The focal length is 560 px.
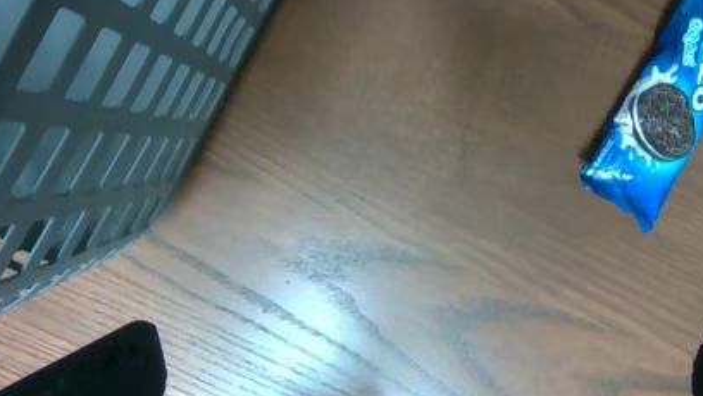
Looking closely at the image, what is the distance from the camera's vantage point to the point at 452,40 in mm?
358

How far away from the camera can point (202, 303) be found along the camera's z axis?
1.242ft

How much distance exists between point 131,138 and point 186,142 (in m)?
0.079

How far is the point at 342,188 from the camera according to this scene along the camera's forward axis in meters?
0.368

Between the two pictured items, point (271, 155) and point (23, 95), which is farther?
point (271, 155)

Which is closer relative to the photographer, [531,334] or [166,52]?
[166,52]

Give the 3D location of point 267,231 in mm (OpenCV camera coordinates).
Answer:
(-52, 21, 373)

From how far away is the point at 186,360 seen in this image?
1.248 ft

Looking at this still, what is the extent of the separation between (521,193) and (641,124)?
8.6 cm

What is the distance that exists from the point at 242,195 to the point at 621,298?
0.256m

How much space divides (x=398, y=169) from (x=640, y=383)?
0.693ft

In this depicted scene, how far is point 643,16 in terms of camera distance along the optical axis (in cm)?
34.6

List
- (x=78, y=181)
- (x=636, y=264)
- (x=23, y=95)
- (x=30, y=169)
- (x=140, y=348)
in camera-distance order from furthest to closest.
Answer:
1. (x=636, y=264)
2. (x=78, y=181)
3. (x=30, y=169)
4. (x=23, y=95)
5. (x=140, y=348)

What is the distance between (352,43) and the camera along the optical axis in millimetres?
365

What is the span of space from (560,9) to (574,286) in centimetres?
18.4

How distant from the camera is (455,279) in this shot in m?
0.363

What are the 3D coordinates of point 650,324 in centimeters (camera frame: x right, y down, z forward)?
(19.6, 8.4, 35.1)

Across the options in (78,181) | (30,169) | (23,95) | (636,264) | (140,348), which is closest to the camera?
(140,348)

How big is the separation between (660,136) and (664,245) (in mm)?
77

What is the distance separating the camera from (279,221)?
37.2 centimetres

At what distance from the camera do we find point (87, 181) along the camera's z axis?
24.2 cm

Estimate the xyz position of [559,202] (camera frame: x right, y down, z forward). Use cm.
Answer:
(13.6, 0.3, 35.5)

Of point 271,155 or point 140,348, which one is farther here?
point 271,155
